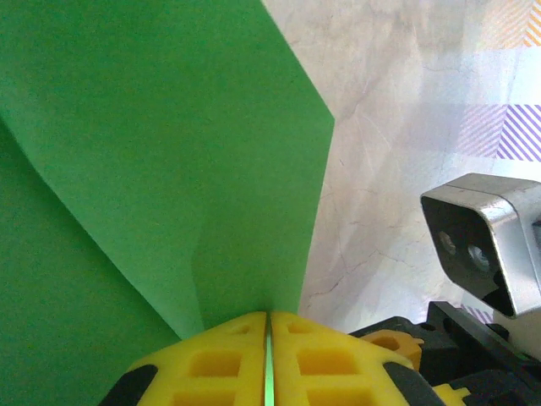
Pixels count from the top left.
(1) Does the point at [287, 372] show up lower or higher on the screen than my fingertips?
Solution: Lower.
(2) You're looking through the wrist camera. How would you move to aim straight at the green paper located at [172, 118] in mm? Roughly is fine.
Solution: 22mm to the left and 57mm up.
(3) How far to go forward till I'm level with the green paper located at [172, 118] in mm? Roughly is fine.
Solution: 7mm.
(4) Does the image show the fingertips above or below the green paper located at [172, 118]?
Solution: Below.
